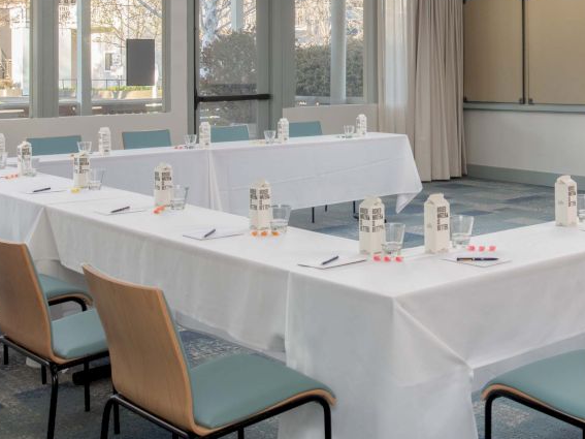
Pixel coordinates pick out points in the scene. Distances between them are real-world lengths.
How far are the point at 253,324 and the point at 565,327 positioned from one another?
1035mm

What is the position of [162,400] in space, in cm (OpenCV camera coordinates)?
(-34, 47, 278)

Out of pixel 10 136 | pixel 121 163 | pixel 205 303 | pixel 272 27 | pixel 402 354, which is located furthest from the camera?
pixel 272 27

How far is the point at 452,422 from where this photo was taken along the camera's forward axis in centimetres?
294

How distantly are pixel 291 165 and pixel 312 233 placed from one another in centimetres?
439

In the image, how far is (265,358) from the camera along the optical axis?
10.5 ft

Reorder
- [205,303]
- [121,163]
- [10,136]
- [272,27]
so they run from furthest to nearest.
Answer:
1. [272,27]
2. [10,136]
3. [121,163]
4. [205,303]

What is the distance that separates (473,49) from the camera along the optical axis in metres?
12.1

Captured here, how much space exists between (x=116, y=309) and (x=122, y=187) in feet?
14.5

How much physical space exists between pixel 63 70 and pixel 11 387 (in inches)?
215

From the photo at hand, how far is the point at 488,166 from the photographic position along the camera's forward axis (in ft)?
39.7

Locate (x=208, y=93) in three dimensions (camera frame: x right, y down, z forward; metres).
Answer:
(-0.82, -1.26, 10.57)

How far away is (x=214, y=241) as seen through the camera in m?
3.79

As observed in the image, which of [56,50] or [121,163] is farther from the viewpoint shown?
[56,50]

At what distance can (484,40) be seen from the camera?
11978 millimetres

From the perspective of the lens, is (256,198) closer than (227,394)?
No

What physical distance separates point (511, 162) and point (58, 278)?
26.2ft

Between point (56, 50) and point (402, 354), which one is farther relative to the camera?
point (56, 50)

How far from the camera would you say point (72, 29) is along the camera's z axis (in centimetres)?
967

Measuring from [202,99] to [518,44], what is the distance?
12.0ft

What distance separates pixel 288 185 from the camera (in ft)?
26.8

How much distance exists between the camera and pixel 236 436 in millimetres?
3811

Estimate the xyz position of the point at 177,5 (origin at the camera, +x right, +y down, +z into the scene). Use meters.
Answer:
(-1.09, -2.06, 10.22)
